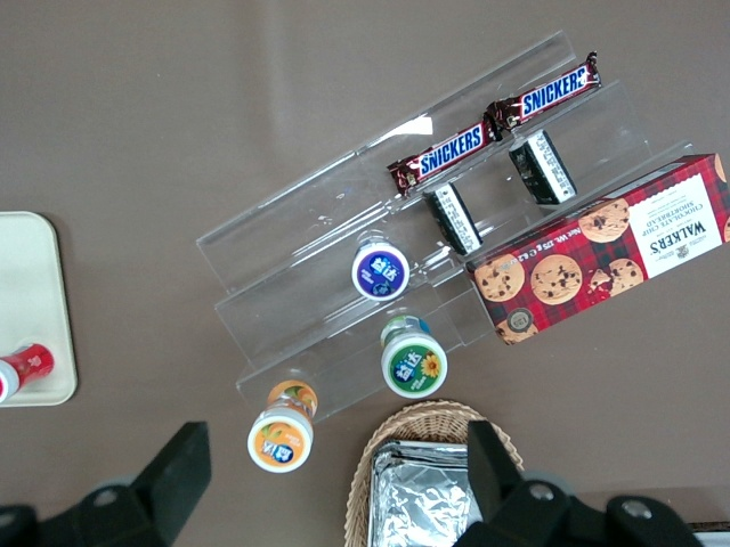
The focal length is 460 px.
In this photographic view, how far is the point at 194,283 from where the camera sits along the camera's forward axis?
0.58 metres

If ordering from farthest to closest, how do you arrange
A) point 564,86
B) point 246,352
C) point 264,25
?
point 246,352
point 264,25
point 564,86

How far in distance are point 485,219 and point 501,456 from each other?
19.01 inches

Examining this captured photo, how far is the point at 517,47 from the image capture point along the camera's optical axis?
1.778ft

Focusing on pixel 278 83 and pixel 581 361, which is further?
pixel 581 361

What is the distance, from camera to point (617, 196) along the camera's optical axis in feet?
1.34

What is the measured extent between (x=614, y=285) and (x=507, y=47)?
314 millimetres

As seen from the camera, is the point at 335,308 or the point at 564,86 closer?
the point at 564,86

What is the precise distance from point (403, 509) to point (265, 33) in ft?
1.99

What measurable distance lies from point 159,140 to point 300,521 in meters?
0.54

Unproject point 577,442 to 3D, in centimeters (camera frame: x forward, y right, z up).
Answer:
(63.1, 28.5, -24.0)

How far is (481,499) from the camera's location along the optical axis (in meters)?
0.12

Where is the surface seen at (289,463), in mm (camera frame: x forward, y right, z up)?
(393, -72, -167)

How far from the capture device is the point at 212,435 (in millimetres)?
616

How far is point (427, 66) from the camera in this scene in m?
0.55

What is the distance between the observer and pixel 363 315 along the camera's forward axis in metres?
0.53

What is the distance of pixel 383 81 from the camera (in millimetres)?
547

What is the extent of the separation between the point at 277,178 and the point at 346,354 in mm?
237

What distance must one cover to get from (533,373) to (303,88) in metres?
0.47

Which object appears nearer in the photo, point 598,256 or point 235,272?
point 598,256

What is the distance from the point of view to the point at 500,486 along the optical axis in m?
0.11

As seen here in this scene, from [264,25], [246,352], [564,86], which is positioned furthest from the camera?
[246,352]

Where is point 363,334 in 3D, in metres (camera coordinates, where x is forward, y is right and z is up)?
(0.571, -0.011, -0.081)
